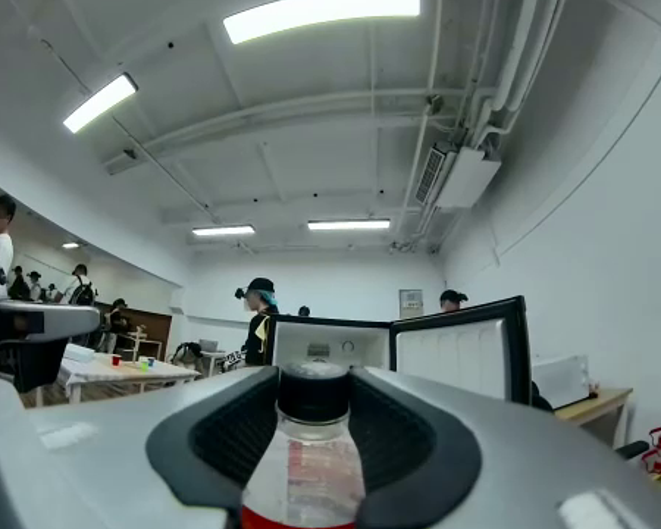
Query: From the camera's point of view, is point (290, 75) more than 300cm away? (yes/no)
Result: no
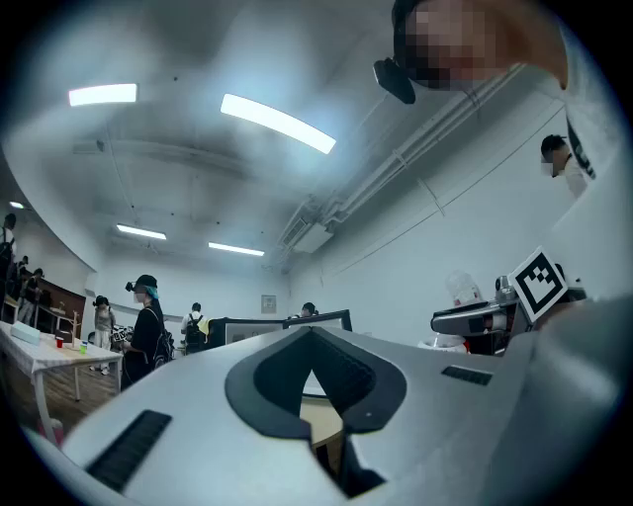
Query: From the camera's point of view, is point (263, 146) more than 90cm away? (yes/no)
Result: yes
